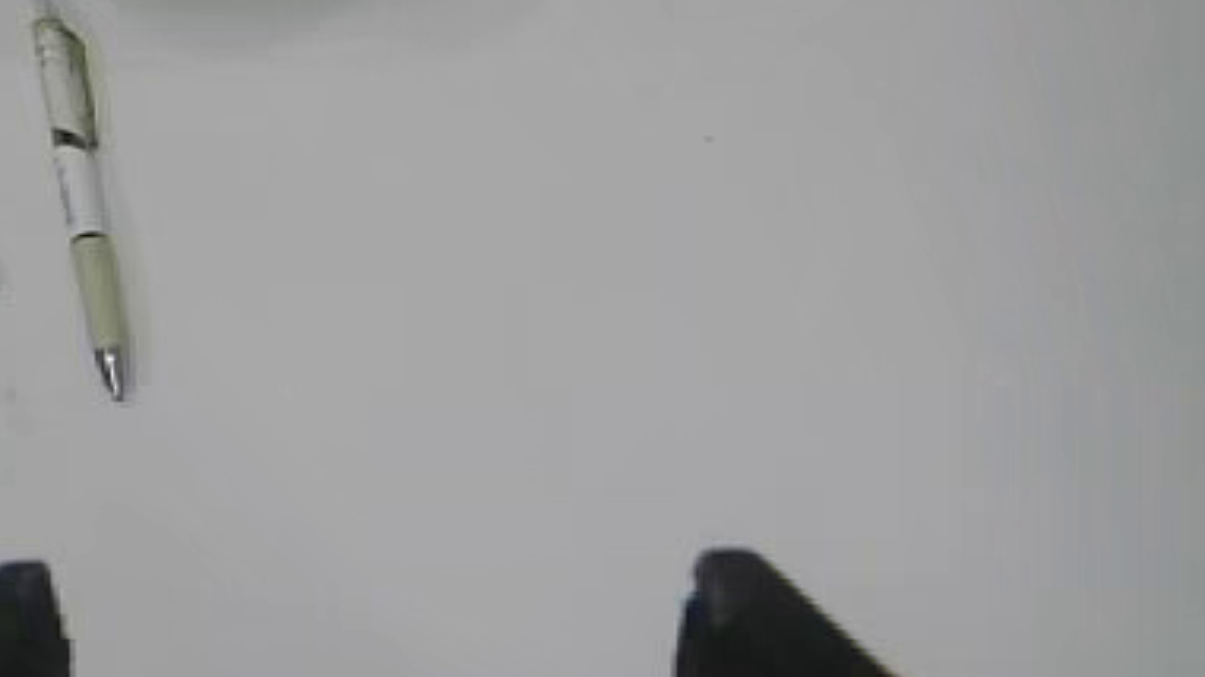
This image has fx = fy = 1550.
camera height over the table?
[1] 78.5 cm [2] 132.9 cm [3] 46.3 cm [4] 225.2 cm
3
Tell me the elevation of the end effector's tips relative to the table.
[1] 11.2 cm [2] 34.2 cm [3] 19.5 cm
2
